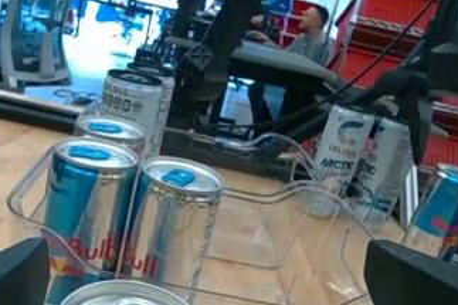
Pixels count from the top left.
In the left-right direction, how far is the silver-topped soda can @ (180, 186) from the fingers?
Left by 7 millimetres.
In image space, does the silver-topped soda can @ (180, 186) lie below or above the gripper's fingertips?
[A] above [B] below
[A]
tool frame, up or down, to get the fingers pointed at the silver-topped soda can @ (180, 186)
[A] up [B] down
[B]
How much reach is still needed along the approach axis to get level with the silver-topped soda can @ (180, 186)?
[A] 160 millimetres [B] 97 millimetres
[A]
